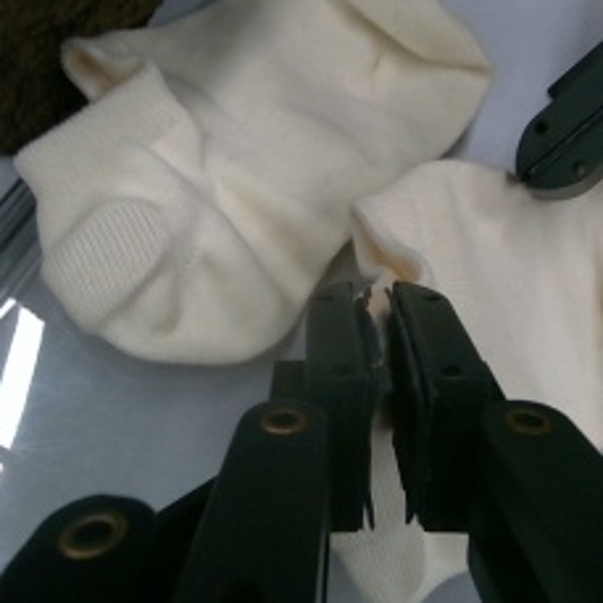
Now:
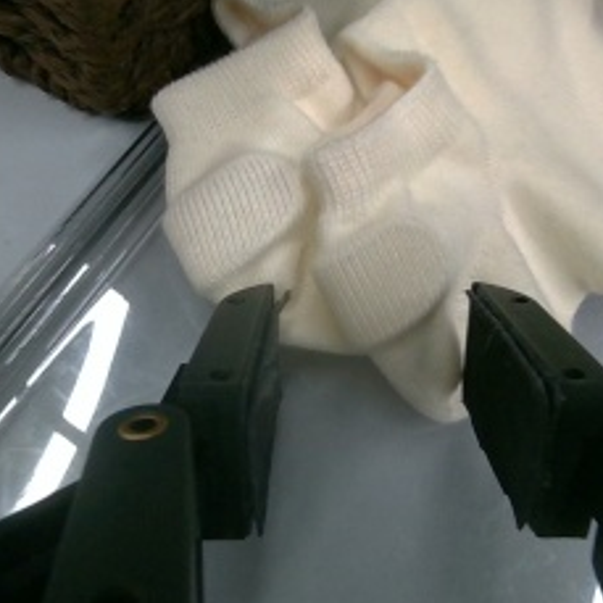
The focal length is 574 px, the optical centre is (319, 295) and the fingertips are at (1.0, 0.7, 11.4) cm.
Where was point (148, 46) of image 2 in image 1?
[27, 89]
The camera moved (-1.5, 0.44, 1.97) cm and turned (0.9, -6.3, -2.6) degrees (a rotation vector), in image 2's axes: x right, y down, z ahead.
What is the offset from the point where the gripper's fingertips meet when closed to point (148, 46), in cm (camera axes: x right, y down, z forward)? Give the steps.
In image 1: (27, 89)
Lens distortion: small
Without the rotation = (27, 89) rotated by (-0.9, 6.3, 2.6) degrees = (113, 97)
Parallax in y = 97 - 46 = 51 px
Pixels from centre = 97 - 295 = -198 px
Depth = (focal length * move down - pixels from centre * move ahead) / parallax = (574 * 0.44 - (-198) * 1.97) / 51 = (252.56 - (-390.06)) / 51 = 642.62 / 51 = 12.6 cm
Right of the camera = (x - centre x) * depth / focal length = (148 - 319) * 12.6 / 574 = -3.8 cm
Down from the camera = (y - centre y) * depth / focal length = (46 - 295) * 12.6 / 574 = -5.5 cm
Offset = (right, down, depth) - fingertips = (-3.8, -5.5, 12.6) - (1.0, 0.7, 11.4) = (-4.8, -6.2, 1.2) cm
If I closed now, would that point be between the fingertips? no
